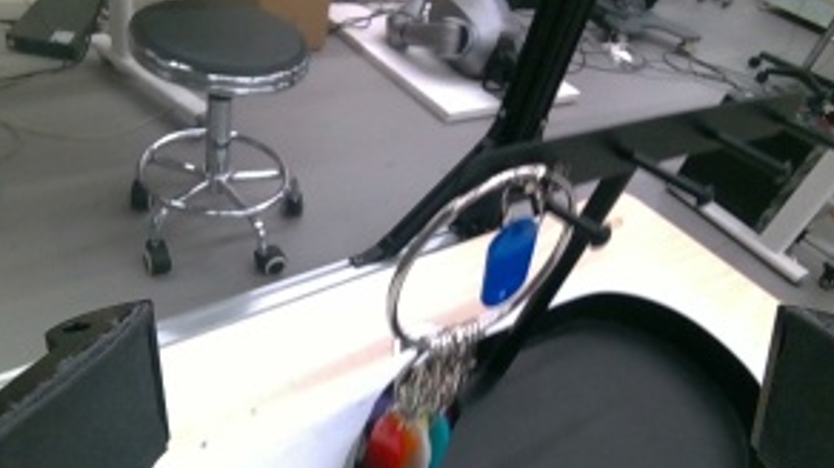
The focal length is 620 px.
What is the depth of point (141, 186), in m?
1.343
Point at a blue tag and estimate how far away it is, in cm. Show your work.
Pixel: (512, 246)
Endpoints: (498, 303), (518, 220)
Apparent size = sqrt((518 - 498)**2 + (303 - 220)**2) = 85 px
Physical size ~ 3.2 cm
Depth = focal length * physical size / apparent size = 620 * 3.2 / 85 = 23.3 cm
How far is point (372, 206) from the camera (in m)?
1.606
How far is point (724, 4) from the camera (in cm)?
408.2
